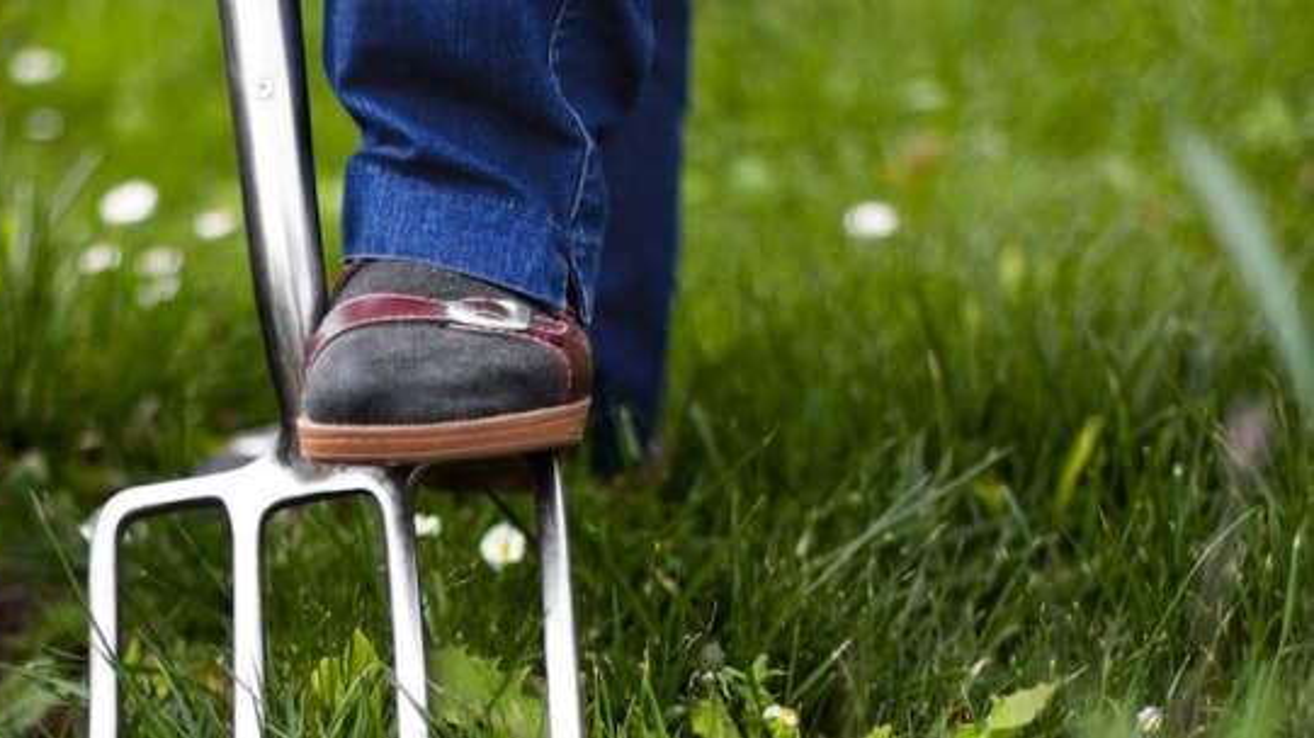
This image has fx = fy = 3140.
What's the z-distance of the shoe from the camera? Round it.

1.3 metres

